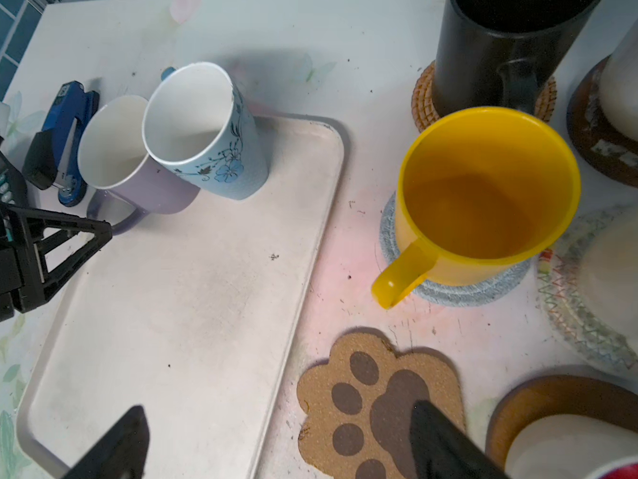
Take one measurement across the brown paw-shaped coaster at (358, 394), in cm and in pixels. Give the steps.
Real size ≈ 10.7 cm
Edges: (333, 477), (416, 352)
Size in pixels = √((416 − 333)² + (477 − 352)²) = 150 px
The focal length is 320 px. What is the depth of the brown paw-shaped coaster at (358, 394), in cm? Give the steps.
Depth = focal length × real size / size in pixels = 320 × 10.7 / 150 = 22.8 cm
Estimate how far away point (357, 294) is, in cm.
27.4
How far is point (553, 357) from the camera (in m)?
0.222
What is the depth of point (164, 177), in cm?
30.5
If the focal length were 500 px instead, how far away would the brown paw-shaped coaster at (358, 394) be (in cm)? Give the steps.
Depth = focal length × real size / size in pixels = 500 × 10.7 / 150 = 35.7 cm
